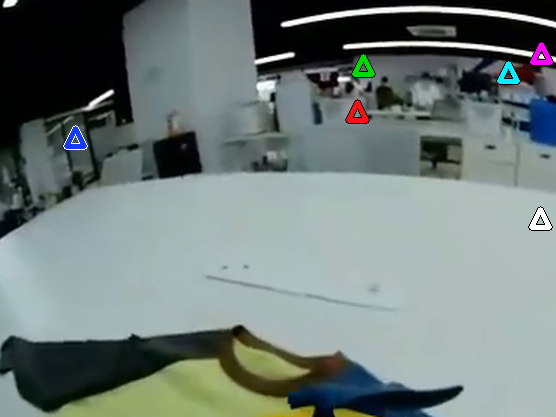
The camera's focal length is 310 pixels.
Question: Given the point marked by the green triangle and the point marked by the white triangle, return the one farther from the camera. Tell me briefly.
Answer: Farther: the point marked by the green triangle

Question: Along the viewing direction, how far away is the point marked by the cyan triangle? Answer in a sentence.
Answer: I'd estimate 14.4 feet.

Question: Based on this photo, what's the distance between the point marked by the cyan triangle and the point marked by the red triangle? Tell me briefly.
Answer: Best guess: 15.1 feet.

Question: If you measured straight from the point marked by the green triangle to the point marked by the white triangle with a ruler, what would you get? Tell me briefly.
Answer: Estimated: 21.0 feet.

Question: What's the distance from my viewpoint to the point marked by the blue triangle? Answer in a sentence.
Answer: It's 15.7 feet away.

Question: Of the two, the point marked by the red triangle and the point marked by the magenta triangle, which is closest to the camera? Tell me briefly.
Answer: The point marked by the red triangle.

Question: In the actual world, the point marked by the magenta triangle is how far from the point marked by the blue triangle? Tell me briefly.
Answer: Just about 28.7 feet.

